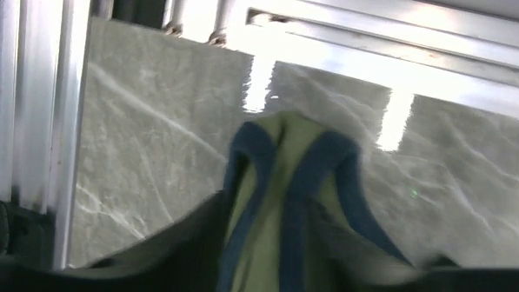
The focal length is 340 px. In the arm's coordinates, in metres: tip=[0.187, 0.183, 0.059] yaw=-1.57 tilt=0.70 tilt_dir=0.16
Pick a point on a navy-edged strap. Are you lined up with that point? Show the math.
Navy-edged strap: at (252, 146)
Where the gripper would land if lowered vertically: (270, 190)
Error right in the picture ~ -0.009 m
Error up in the picture ~ 0.022 m
Picture right, in the arm's axes = (cos(yaw), sin(yaw)) = (cos(-1.57), sin(-1.57)) = (0.001, -1.000)
Picture up, in the arm's axes = (-sin(yaw), cos(yaw)) = (1.000, 0.001)
Move = error right * picture right + error up * picture up = -0.009 * (0.001, -1.000) + 0.022 * (1.000, 0.001) = (0.022, 0.009) m
Target = tip + move = (0.187, 0.183) + (0.022, 0.009) = (0.209, 0.192) m
Distance to move = sqrt(0.022**2 + 0.009**2) = 0.024 m
Lined up (within 0.02 m)? 0.024 >= 0.02, so no
